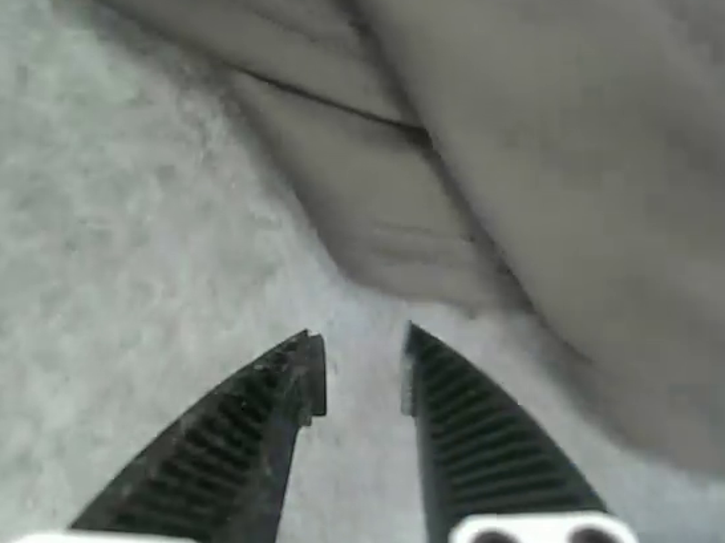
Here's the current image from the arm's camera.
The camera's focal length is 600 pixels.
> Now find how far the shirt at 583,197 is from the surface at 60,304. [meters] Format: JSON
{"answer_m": 0.132}
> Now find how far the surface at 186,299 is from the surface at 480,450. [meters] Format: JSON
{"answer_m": 0.089}
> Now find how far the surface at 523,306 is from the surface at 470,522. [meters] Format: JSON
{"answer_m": 0.093}
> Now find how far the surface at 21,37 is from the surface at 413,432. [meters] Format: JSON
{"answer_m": 0.138}
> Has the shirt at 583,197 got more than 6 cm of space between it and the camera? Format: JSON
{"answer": true}
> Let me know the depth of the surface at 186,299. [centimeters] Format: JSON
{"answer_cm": 15.4}
